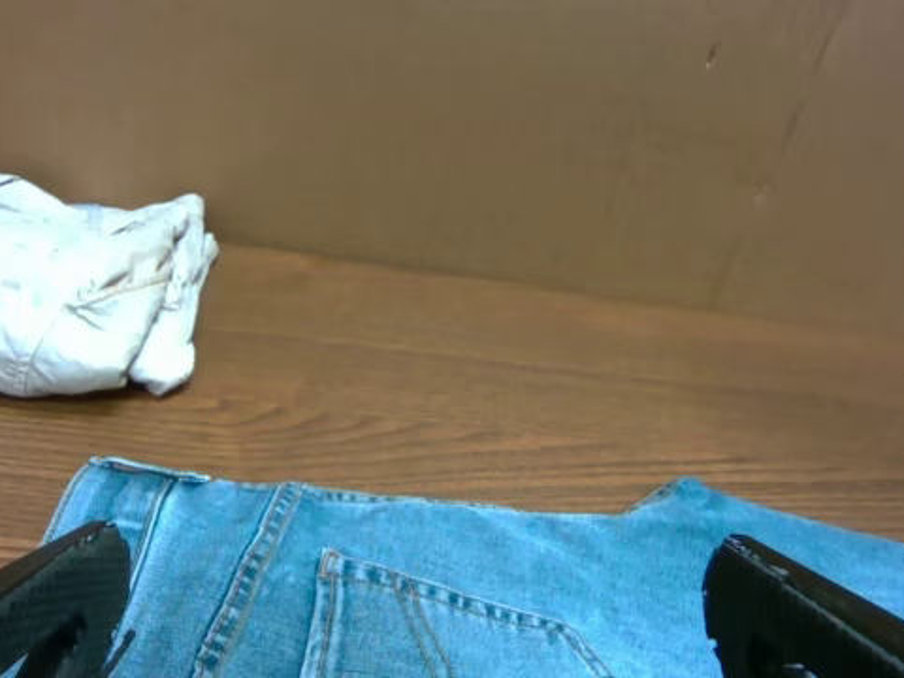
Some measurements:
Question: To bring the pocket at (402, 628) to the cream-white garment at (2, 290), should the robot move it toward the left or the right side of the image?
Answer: left

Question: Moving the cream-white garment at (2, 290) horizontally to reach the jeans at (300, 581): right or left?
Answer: right

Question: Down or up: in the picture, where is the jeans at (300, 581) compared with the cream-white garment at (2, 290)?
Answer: down

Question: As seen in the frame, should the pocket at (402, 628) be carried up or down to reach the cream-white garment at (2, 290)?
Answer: up

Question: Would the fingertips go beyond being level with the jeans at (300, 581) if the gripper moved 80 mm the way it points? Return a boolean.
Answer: false

